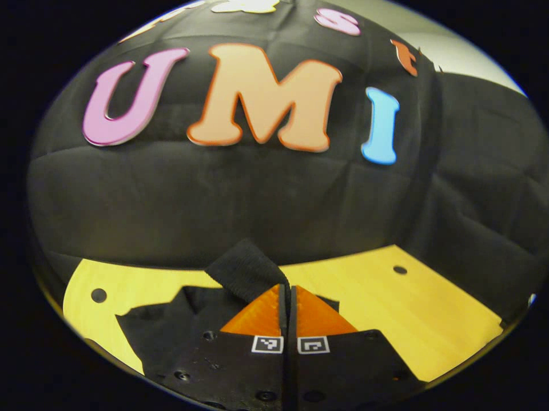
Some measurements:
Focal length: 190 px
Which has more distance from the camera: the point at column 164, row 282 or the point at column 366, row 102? The point at column 366, row 102.
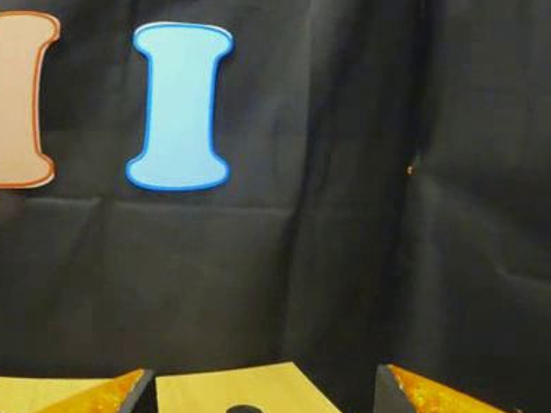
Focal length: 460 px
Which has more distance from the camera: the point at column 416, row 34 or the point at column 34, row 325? The point at column 416, row 34.
